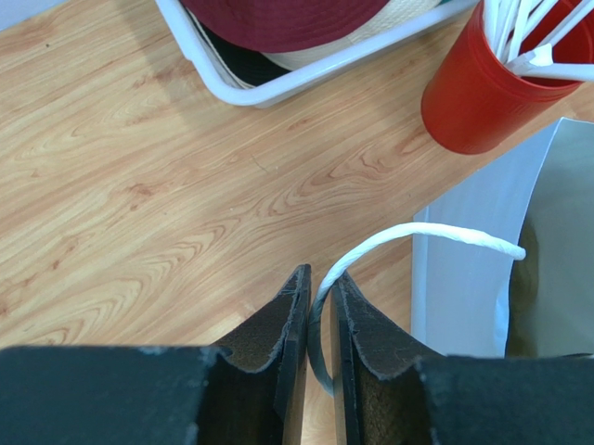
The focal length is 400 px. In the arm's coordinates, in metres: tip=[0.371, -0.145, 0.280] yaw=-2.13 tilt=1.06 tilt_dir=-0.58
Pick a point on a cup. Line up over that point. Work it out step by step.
Cup: at (480, 101)
Where the gripper would land: (312, 291)
Gap right in the picture ~ 0.143 m
Gap up in the picture ~ 0.162 m
Picture right, in the arm's axes = (cos(yaw), sin(yaw)) = (cos(-2.13), sin(-2.13)) = (-0.531, -0.848)
Picture up, in the arm's axes = (-sin(yaw), cos(yaw)) = (0.848, -0.531)
Move = gap right * picture right + gap up * picture up = 0.143 * (-0.531, -0.848) + 0.162 * (0.848, -0.531) = (0.061, -0.207) m
Goal = tip + move = (0.371, -0.145) + (0.061, -0.207) = (0.432, -0.352) m
Length of the move = sqrt(0.061**2 + (-0.207)**2) = 0.216 m
Lined up before the move (within 0.02 m)? 0.216 >= 0.02, so no
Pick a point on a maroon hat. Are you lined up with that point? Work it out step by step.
Maroon hat: at (265, 25)
Where the gripper would land: (312, 291)
Gap right in the picture ~ -0.043 m
Gap up in the picture ~ 0.216 m
Picture right, in the arm's axes = (cos(yaw), sin(yaw)) = (cos(-2.13), sin(-2.13)) = (-0.531, -0.848)
Picture up, in the arm's axes = (-sin(yaw), cos(yaw)) = (0.848, -0.531)
Move = gap right * picture right + gap up * picture up = -0.043 * (-0.531, -0.848) + 0.216 * (0.848, -0.531) = (0.206, -0.078) m
Goal = tip + move = (0.371, -0.145) + (0.206, -0.078) = (0.577, -0.223) m
Length of the move = sqrt(0.206**2 + (-0.078)**2) = 0.220 m
Lined up (within 0.02 m)? 0.220 >= 0.02, so no
